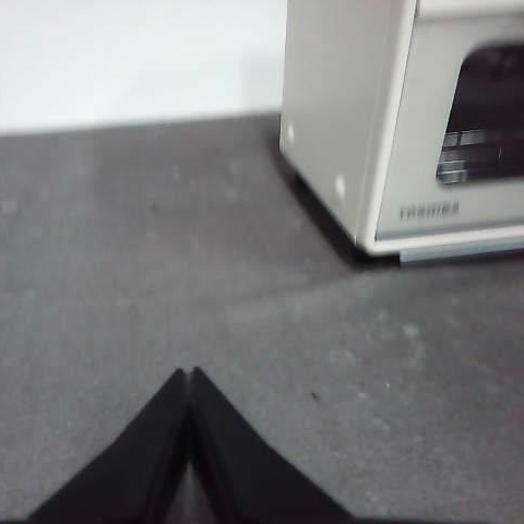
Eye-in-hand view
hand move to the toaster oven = Right by 12 centimetres, up by 5 centimetres, forward by 20 centimetres.
